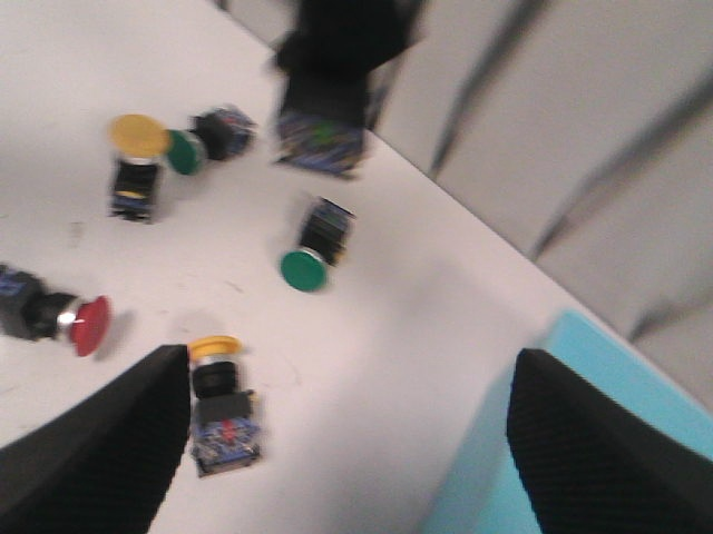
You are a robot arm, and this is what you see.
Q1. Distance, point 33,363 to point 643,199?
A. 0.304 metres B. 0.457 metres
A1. B

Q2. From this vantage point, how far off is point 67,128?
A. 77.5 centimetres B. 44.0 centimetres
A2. B

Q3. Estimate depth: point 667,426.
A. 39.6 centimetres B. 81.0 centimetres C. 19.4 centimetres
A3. A

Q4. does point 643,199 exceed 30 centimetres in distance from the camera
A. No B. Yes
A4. B

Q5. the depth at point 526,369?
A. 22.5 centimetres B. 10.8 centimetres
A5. B

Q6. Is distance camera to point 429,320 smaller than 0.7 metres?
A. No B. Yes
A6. B

